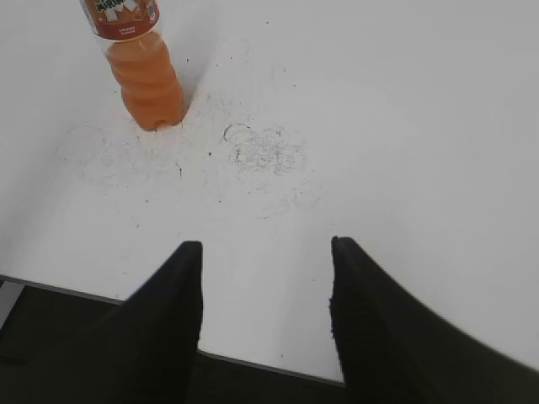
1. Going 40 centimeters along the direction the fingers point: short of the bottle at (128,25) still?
No.
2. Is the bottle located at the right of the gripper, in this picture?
No.
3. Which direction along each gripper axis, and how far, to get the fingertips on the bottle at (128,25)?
10.0 centimeters left, then 5.4 centimeters up, then 24.0 centimeters forward.
